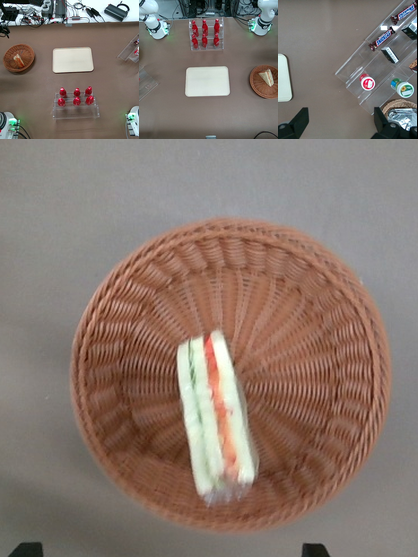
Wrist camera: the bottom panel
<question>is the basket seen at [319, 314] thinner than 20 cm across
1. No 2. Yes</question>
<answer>1</answer>
